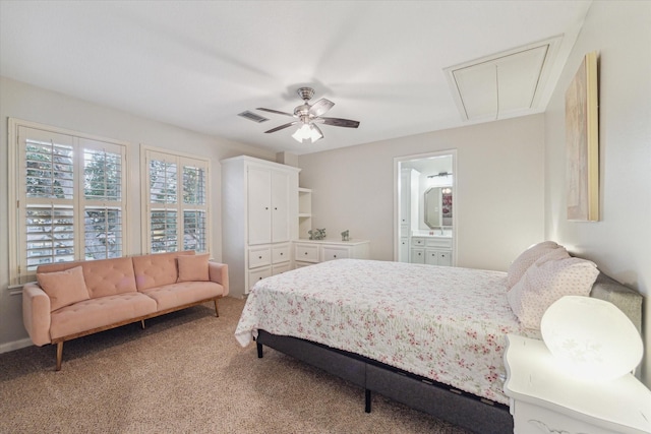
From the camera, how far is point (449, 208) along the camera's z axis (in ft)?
18.4

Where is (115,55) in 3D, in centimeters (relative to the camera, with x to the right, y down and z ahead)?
(-169, -130, 220)

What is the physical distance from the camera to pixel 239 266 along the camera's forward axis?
425 cm

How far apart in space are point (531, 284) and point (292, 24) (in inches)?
84.8

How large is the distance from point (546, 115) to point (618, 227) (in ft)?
8.25

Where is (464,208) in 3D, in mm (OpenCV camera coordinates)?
(1940, -114, 3826)

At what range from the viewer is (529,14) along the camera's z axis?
1.74 m

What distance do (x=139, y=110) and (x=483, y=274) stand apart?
13.8 feet

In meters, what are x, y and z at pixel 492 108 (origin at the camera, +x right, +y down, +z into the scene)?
(1.92, -1.25, 3.15)

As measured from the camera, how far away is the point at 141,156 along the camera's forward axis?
11.5 ft

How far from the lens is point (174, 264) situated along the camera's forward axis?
11.5 feet

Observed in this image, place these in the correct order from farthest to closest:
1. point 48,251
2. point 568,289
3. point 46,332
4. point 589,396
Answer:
1. point 48,251
2. point 46,332
3. point 568,289
4. point 589,396

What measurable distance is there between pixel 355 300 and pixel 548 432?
1.15 meters

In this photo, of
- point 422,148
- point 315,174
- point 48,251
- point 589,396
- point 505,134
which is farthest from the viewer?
point 315,174

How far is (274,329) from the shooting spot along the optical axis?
7.22 feet

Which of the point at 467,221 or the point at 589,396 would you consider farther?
the point at 467,221

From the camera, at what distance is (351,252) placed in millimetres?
4324

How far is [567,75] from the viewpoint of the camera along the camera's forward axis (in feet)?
7.19

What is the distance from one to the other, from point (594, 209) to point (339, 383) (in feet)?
6.42

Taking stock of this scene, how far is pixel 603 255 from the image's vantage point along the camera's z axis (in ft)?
4.74

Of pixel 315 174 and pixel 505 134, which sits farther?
pixel 315 174

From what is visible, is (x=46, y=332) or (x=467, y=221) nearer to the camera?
(x=46, y=332)

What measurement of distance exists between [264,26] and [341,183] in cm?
331
